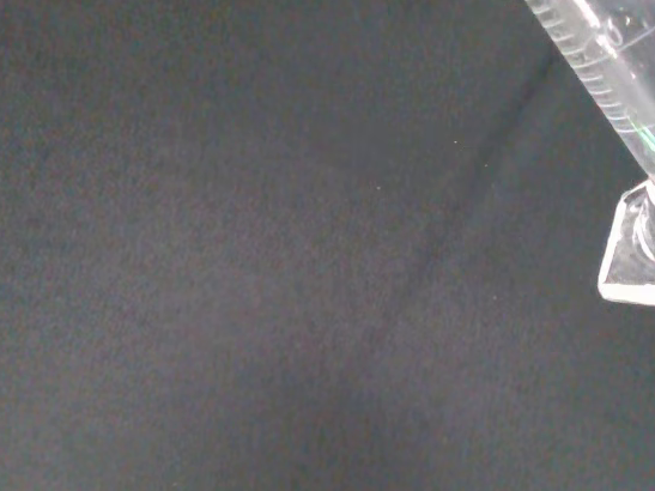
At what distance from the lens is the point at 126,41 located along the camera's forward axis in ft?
0.888

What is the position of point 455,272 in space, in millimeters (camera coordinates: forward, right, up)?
(328, 57, -12)

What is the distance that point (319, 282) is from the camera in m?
0.317

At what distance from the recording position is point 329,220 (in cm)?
30.9

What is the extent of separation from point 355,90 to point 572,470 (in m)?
0.227

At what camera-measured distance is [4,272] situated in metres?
0.290

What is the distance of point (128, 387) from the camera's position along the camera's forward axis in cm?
31.6

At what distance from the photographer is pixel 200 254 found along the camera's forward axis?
0.303 meters

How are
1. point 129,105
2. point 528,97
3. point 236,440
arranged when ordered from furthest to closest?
point 236,440 → point 528,97 → point 129,105

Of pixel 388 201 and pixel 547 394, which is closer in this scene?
pixel 388 201

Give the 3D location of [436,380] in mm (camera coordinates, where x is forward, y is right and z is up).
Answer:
(345, 51, -64)

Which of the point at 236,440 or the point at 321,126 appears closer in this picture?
the point at 321,126

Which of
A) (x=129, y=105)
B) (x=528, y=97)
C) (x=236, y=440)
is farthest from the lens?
(x=236, y=440)

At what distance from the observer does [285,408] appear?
33.5cm

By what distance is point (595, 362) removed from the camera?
0.358 m

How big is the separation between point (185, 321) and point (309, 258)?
0.060m

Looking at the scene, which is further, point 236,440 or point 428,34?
point 236,440

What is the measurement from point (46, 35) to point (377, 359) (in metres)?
0.192

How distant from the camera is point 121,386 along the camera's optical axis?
1.035 ft

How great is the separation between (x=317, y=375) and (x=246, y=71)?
0.139 m

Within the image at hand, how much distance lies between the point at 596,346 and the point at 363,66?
0.585 feet

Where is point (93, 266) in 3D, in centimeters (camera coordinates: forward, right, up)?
(29.6, -9.5, -0.9)

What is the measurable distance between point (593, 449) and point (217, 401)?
19.4cm
